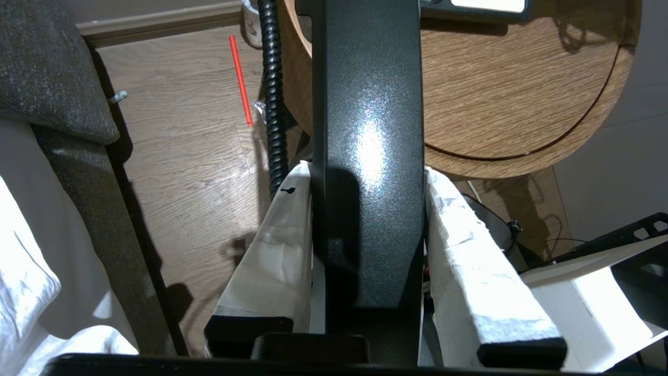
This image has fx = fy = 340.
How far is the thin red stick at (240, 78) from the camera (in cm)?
85.0
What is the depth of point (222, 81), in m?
0.836
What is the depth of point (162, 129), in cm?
79.7
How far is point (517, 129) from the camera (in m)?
0.329
